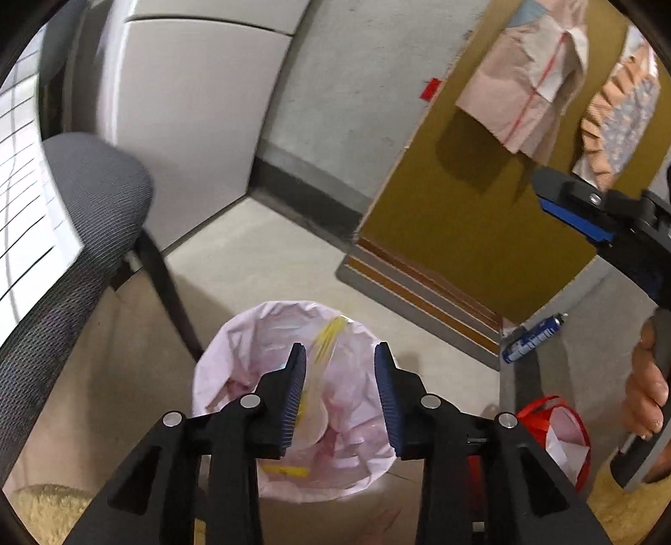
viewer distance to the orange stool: not in the image
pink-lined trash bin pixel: [251, 371]
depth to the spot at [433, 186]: 67.6 cm
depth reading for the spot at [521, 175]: 54.9 cm
